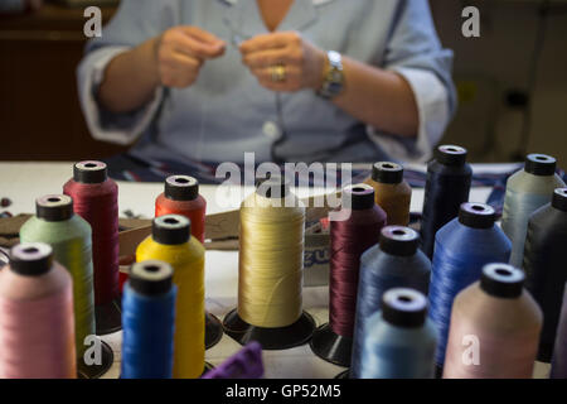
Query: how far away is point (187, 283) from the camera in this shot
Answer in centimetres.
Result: Looks like 96.5 centimetres.
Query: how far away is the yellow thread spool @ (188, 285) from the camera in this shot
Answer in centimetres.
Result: Looks like 96.7 centimetres.
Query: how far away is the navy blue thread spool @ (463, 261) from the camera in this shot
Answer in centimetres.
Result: Looks like 100.5 centimetres.
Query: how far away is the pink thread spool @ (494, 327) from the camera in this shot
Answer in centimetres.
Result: Looks like 88.8 centimetres.
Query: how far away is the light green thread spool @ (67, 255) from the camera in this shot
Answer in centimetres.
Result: Looks like 98.5 centimetres.
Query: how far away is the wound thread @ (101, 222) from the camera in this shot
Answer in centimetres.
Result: Looks like 109.6 centimetres.
